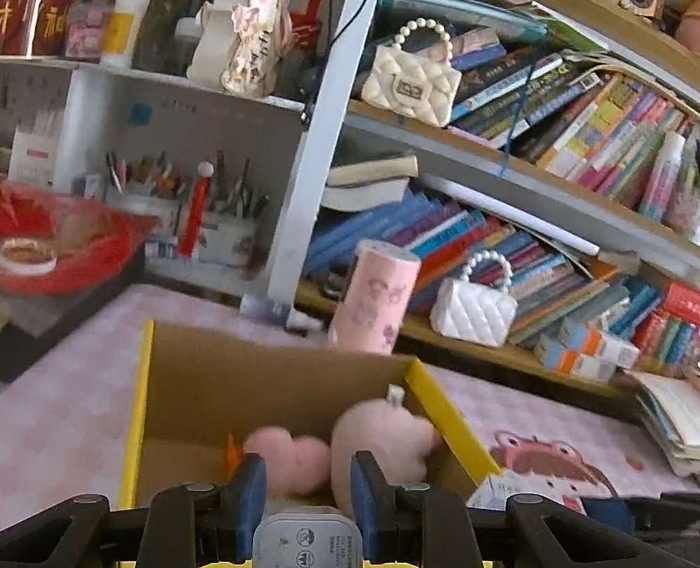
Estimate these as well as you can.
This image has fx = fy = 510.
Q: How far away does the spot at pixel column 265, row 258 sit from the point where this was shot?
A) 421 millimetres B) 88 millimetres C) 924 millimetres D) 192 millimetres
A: C
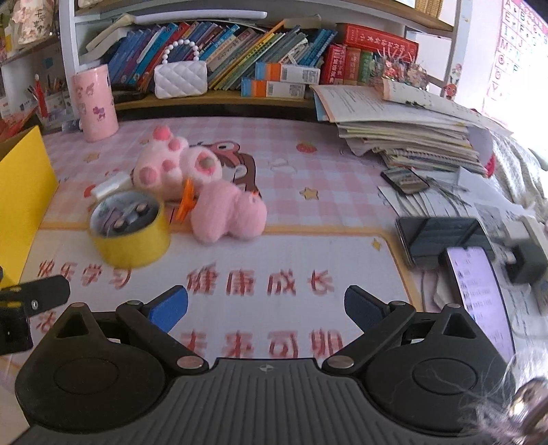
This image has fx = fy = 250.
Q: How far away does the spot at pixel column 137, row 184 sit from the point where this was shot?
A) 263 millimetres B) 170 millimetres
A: A
